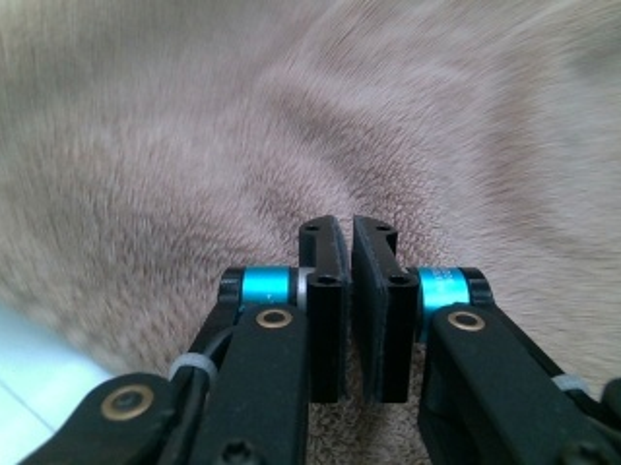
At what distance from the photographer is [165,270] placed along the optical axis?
0.327 ft

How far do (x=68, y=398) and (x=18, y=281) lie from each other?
0.04 m

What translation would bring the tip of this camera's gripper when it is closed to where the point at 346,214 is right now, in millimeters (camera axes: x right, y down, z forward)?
(3, -13, 10)

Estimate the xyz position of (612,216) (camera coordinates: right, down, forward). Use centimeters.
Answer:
(9.7, -0.5, 13.6)

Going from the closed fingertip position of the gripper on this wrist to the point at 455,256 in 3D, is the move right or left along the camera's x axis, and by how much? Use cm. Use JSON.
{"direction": "right", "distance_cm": 3.2}

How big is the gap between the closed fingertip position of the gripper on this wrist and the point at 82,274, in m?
0.07

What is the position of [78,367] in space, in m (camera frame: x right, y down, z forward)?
(-0.060, 0.035, 0.108)

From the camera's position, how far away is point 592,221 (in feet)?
0.44

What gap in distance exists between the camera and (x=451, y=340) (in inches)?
2.62

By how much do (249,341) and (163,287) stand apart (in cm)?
4.1

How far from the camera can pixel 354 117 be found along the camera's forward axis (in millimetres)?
151

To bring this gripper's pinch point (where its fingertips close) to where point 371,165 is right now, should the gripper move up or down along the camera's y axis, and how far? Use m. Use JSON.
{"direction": "up", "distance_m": 0.029}

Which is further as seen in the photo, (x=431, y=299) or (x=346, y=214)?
(x=346, y=214)

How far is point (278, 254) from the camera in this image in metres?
0.11

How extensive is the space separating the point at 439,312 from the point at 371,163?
0.241 feet

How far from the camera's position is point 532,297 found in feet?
0.37

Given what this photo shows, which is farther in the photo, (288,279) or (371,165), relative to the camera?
(371,165)

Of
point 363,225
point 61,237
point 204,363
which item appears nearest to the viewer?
point 204,363

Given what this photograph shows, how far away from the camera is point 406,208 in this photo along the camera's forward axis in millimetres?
126

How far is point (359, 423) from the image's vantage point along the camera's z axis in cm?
8.9

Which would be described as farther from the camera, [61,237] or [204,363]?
[61,237]

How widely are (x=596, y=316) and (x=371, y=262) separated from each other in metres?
0.07

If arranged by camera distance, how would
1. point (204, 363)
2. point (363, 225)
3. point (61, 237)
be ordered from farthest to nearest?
point (61, 237) → point (363, 225) → point (204, 363)

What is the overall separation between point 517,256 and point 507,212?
0.02 metres

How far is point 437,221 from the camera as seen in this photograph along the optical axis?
124mm

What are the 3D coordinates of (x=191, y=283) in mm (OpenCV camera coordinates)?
(-28, 12, 100)

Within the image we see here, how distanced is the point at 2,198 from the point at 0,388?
5.8 cm
